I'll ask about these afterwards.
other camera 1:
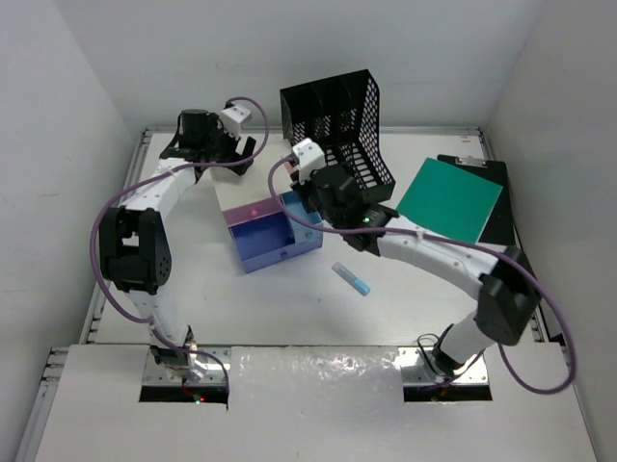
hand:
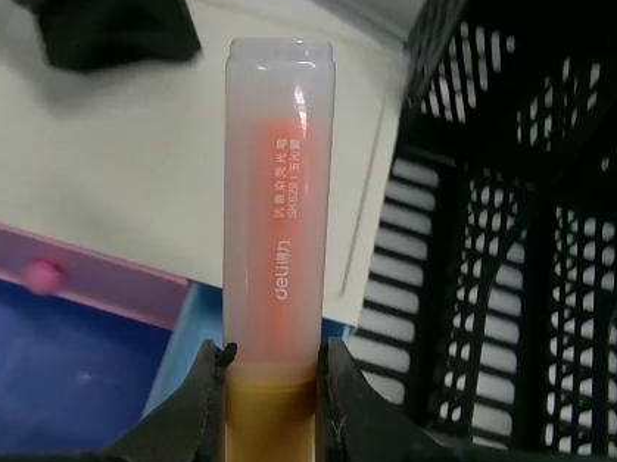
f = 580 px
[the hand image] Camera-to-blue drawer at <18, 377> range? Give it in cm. 35.9
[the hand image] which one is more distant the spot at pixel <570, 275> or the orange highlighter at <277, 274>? spot at pixel <570, 275>
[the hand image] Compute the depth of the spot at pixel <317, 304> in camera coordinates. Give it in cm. 12.9
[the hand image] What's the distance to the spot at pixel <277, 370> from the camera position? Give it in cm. 12.5
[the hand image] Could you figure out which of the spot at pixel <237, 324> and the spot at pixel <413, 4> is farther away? spot at pixel <413, 4>
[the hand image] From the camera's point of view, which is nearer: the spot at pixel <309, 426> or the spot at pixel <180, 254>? spot at pixel <309, 426>
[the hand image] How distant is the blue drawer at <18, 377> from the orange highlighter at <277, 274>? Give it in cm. 31.0
